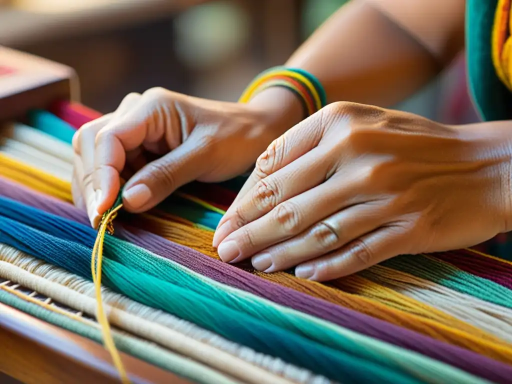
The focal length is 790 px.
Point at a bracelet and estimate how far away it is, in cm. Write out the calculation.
Position in the image: (291, 83)
Endpoints: (252, 81), (325, 93)
Apparent span = sqrt((325 - 252)^2 + (93 - 81)^2) = 74 px
Real span: about 6.2 cm
Depth = focal length * real span / apparent span = 790 * 6.2 / 74 = 66.2 cm
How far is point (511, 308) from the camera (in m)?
0.502
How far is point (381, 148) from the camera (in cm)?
53.0
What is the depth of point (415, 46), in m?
0.731
